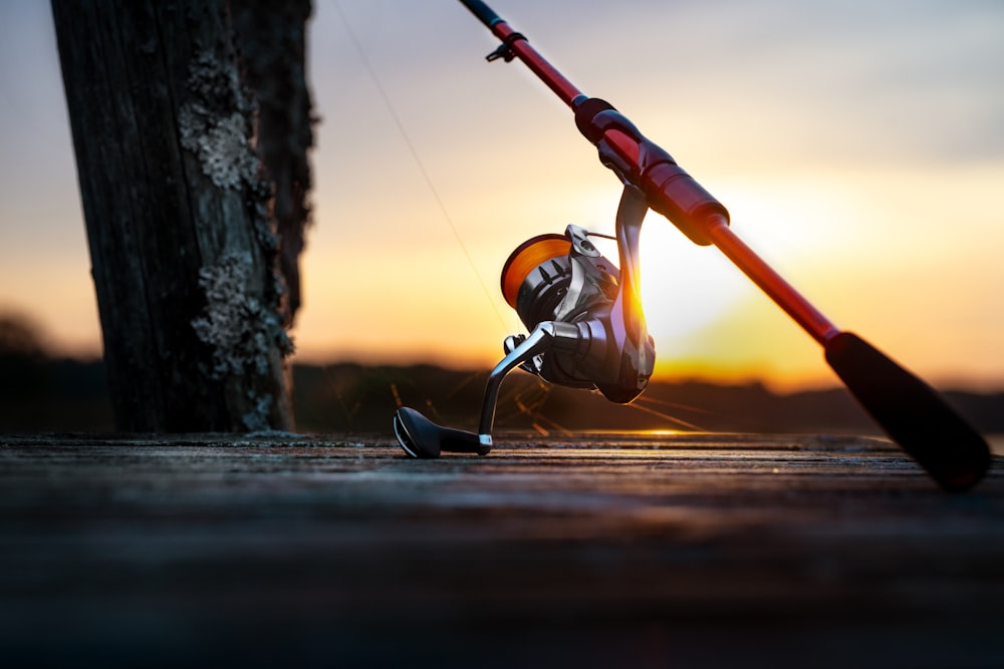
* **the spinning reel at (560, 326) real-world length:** 14.9 cm
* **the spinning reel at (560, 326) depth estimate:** 68.2 cm
